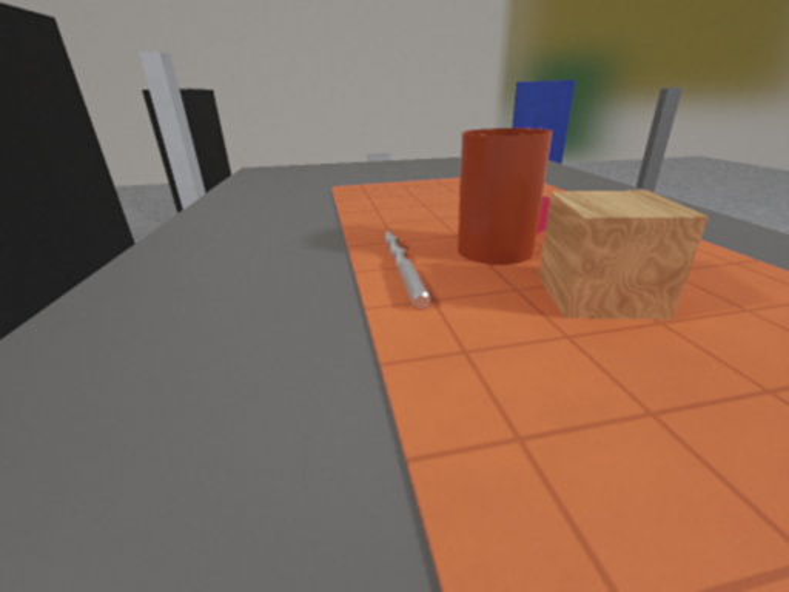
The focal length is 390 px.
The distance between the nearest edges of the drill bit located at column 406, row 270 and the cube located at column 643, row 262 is 7.9 centimeters.
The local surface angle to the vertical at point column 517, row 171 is 0 deg.
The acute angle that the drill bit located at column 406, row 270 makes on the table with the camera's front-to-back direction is 8 deg.
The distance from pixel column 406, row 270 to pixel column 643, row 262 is 14.1 centimeters.
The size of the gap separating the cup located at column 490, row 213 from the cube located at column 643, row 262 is 2.4 centimeters.
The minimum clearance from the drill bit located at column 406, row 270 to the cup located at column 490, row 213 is 4.6 centimeters.
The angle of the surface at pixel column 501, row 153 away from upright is 0 deg.
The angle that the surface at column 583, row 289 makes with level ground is 90 deg.
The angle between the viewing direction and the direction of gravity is 63 deg.
